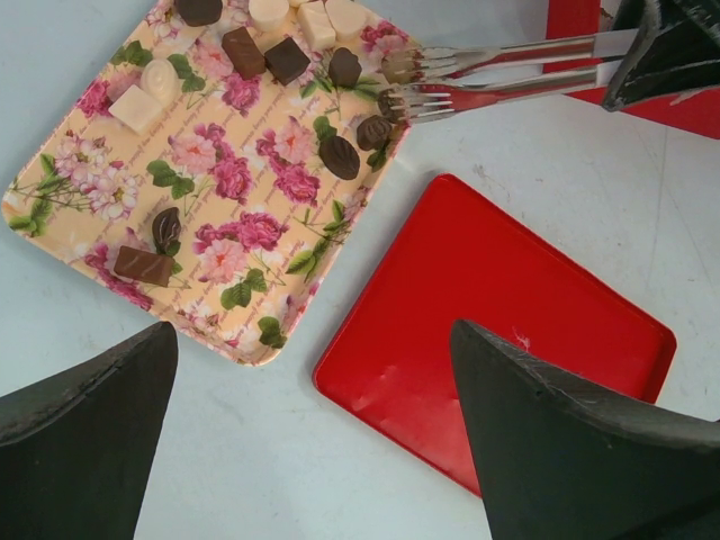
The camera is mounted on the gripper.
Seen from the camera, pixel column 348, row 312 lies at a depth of 0.36 metres.
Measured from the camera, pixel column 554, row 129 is 0.44 metres away.
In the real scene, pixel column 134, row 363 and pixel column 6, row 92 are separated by 0.33 metres, point to point.
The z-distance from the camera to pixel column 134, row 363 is 0.11 metres.
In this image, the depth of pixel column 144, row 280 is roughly 0.32 metres.
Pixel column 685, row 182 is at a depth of 0.47 metres.
